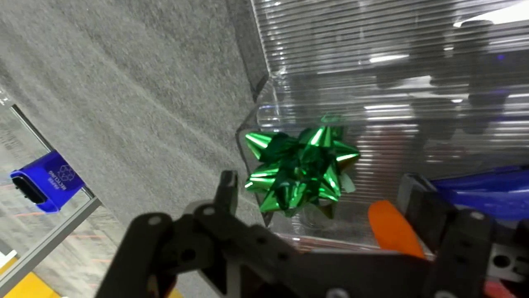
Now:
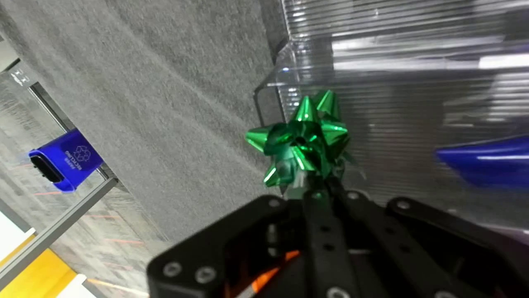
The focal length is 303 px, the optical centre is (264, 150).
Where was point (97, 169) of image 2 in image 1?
[82, 188]
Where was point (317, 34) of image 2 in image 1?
[296, 72]
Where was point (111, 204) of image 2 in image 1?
[97, 224]
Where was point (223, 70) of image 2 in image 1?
[207, 102]
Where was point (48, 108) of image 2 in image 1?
[31, 127]
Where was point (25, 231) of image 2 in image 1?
[5, 253]
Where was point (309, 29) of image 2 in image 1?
[288, 67]
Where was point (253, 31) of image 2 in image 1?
[235, 67]
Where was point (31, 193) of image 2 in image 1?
[13, 214]
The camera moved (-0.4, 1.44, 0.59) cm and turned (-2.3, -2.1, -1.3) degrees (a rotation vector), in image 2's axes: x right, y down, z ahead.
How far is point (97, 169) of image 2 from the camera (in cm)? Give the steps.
Match in image 1: (82, 188)
Lens distortion: small
Without the rotation = (82, 188) rotated by (2.3, 2.1, 1.3) degrees = (97, 171)
Disparity in y = 171 - 169 = 2 px, too small to triangulate
Depth ≈ 202.8 cm
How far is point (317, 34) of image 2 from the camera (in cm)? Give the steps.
Match in image 1: (296, 72)
Lens distortion: small
Without the rotation = (296, 72) rotated by (2.3, 2.1, 1.3) degrees = (310, 59)
Disparity in y = 59 - 34 = 25 px
Pixels from centre = 59 - 150 = -91 px
Depth = (focal length × move down - pixels from centre × move ahead) / disparity = (303 × 1.44 - (-91) × 0.59) / 25 = (436.32 - (-53.69)) / 25 = 490.01 / 25 = 19.6 cm
